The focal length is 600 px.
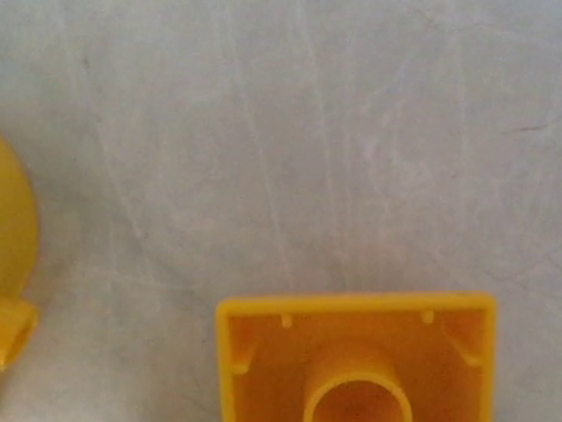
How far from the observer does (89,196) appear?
89 mm

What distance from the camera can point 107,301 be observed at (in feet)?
0.298

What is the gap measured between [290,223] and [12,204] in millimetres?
37

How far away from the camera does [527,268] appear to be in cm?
9.1

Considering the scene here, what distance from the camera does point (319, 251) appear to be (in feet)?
0.297

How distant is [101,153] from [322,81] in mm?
33

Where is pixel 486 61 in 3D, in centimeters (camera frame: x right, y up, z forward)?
(3.1, 2.2, 8.9)

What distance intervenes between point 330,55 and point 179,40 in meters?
0.021

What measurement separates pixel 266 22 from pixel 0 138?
40mm

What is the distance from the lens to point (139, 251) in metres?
0.090

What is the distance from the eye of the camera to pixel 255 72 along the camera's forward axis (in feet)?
0.290

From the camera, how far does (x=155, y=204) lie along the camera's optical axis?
0.294ft

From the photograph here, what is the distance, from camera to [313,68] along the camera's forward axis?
88 mm

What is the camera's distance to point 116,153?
0.089 m

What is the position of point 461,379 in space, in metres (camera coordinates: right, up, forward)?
(0.023, -0.022, 0.074)

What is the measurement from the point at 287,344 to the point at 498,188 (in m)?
0.040

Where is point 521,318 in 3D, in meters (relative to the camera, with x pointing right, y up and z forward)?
(0.039, -0.017, 0.092)

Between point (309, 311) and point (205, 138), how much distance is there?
0.032 m
